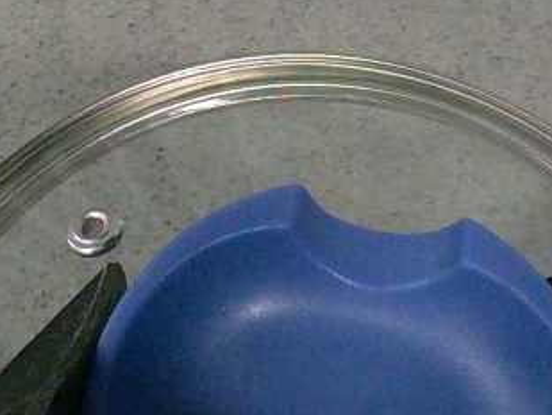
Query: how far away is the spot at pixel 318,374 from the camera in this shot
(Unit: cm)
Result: 8.8 centimeters.
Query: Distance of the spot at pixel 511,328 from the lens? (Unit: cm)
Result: 8.5 centimeters.
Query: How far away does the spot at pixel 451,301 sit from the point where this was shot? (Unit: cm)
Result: 8.7 centimeters.
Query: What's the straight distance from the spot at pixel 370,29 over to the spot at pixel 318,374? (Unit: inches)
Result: 10.0 inches.
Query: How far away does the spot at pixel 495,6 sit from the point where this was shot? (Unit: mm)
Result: 331 millimeters.
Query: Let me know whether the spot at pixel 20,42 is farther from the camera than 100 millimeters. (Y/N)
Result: Y.
